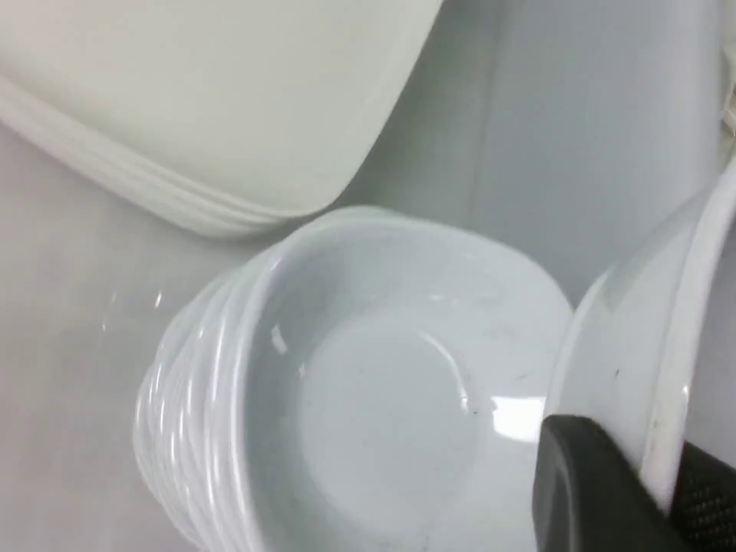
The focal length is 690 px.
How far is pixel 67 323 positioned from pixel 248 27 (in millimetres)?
154

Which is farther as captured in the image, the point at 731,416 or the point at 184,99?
the point at 184,99

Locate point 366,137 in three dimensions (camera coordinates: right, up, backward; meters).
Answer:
(-0.001, 0.063, -0.318)

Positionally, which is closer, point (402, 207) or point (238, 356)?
point (238, 356)

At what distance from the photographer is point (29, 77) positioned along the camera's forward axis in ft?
0.895

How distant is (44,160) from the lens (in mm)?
309

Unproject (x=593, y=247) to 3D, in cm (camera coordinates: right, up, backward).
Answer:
(10.2, 1.3, -31.9)

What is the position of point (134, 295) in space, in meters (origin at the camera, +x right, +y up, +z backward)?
(-0.107, -0.009, -0.313)

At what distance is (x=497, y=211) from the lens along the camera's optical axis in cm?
38.5

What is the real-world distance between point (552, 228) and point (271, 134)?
5.68 inches

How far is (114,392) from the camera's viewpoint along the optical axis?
301 mm

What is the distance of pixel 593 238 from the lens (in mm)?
320

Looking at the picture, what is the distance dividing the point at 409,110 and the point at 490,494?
0.248 m

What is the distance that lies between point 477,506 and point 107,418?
0.549 feet

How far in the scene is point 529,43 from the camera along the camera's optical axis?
1.356 ft

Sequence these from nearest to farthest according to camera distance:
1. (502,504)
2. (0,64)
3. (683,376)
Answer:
1. (683,376)
2. (502,504)
3. (0,64)

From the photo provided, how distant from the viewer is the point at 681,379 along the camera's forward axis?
3.83 inches

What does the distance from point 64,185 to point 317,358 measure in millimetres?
172

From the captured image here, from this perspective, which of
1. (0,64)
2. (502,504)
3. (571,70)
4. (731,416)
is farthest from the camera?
(571,70)

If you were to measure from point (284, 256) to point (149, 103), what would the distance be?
0.139 meters

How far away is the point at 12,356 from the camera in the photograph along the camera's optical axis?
28.5cm

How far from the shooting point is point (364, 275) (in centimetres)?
21.4

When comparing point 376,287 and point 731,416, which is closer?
point 731,416
